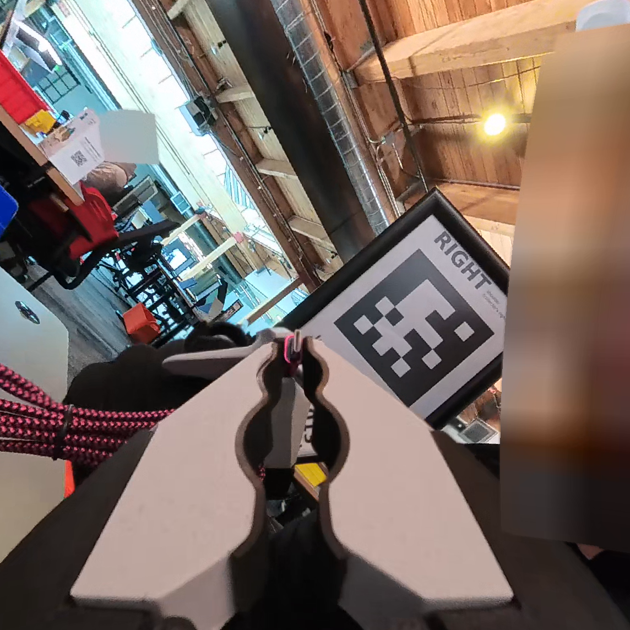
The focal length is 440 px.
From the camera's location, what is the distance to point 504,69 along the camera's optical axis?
3.435 m

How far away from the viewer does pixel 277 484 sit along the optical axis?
0.207m

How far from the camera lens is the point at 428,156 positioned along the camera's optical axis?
4701 mm

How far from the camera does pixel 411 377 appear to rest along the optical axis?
1.935 ft

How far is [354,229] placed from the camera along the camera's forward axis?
5135 mm

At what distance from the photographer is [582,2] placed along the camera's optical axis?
2561 millimetres

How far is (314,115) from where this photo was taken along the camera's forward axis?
176.60 inches

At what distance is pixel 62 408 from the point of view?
144 mm

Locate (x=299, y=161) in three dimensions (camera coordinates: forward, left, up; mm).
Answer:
(4645, 163, 1422)

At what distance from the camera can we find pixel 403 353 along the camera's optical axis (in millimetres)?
596

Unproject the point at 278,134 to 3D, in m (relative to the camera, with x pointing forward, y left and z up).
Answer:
(4.491, 0.348, 1.612)

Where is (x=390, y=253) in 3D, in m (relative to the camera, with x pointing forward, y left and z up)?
(0.620, -0.099, 0.075)
